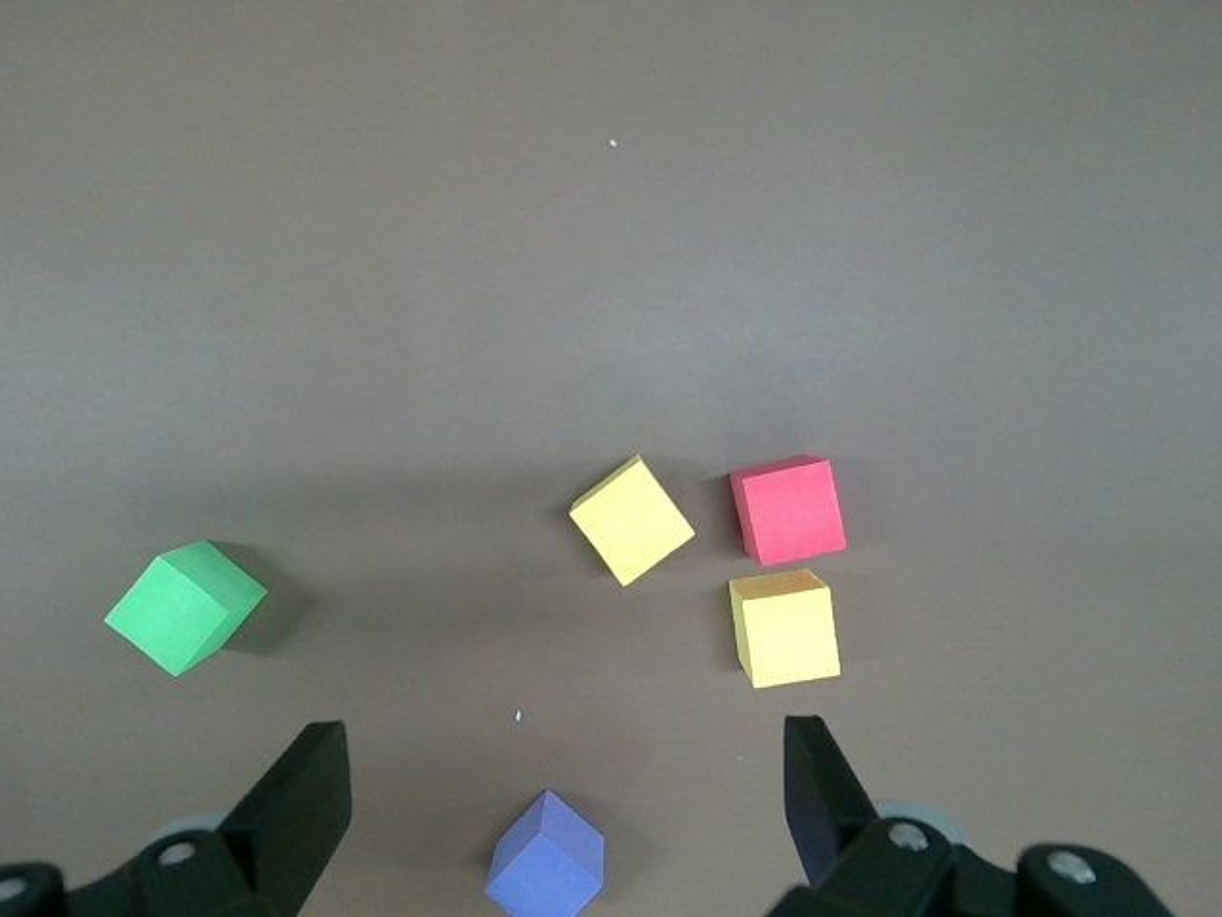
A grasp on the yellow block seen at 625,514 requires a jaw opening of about 5.9 centimeters.
